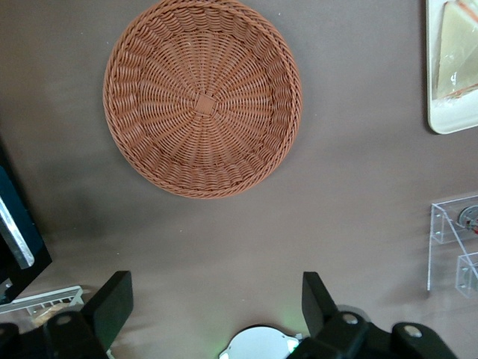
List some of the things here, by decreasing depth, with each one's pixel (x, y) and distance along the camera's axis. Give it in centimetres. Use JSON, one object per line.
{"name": "clear acrylic holder", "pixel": [452, 247], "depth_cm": 60.8}
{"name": "white tray", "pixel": [455, 115], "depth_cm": 50.6}
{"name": "wrapped sandwich", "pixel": [458, 67], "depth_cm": 47.7}
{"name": "brown wicker basket", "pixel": [202, 98], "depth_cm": 46.1}

